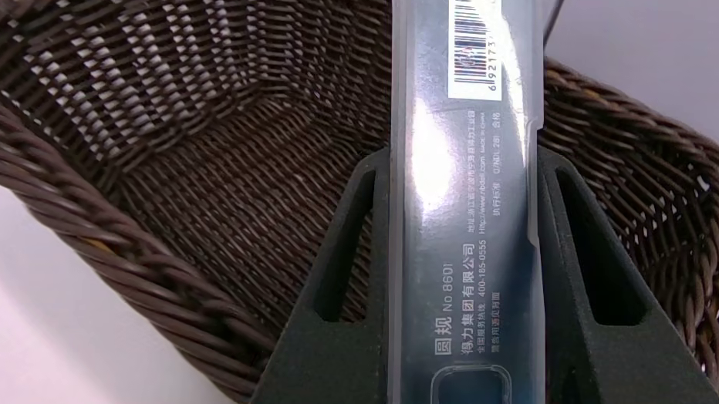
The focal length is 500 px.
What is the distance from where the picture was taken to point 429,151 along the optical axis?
120mm

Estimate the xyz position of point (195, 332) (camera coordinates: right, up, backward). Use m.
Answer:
(-0.045, -0.036, -0.145)

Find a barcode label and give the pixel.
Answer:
(475, 42)

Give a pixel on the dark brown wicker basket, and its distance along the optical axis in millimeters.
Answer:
(148, 139), 310 millimeters

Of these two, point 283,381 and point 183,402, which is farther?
point 183,402

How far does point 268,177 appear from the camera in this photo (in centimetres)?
31.1

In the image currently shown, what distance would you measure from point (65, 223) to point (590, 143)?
0.712 feet

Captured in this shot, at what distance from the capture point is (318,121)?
0.348 meters

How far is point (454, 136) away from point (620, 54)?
6.00 inches

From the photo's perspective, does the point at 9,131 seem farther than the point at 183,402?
No

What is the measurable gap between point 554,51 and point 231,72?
0.668 ft

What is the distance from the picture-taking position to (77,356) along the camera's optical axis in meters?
0.225

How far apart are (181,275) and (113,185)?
16.7cm

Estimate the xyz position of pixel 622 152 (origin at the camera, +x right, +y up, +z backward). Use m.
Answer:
(0.125, 0.024, -0.226)

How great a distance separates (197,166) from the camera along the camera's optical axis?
1.014 ft

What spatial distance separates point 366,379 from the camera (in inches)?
3.03

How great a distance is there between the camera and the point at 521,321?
0.120 m

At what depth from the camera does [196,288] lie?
0.151 m

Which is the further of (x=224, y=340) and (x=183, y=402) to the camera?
(x=183, y=402)
